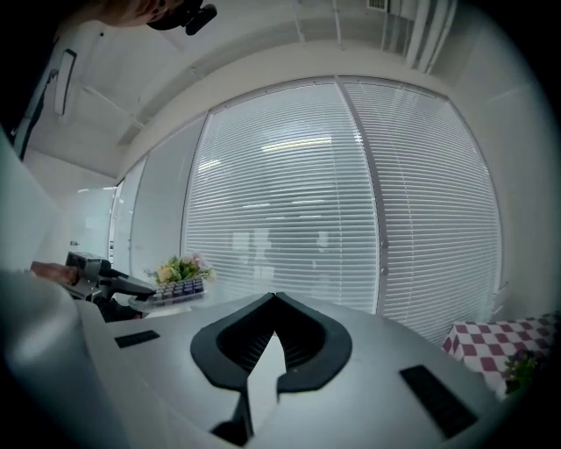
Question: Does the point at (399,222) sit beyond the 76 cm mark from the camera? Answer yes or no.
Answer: no

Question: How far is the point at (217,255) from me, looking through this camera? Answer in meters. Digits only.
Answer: 0.631

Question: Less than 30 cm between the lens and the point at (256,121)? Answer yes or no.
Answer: no

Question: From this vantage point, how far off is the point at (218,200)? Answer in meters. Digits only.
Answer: 0.668

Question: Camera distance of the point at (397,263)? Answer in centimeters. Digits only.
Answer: 41.3

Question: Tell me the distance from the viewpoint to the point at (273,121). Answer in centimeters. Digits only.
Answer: 63.3

